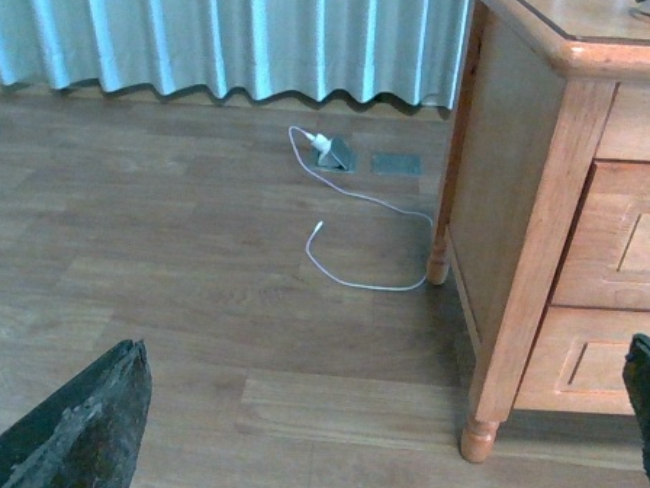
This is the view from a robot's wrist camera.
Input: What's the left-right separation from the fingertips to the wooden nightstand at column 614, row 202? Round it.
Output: About 24cm to the right, I think.
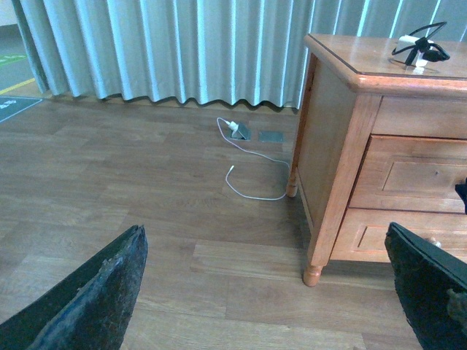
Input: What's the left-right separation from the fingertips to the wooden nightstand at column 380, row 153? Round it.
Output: About 23cm to the right, I think.
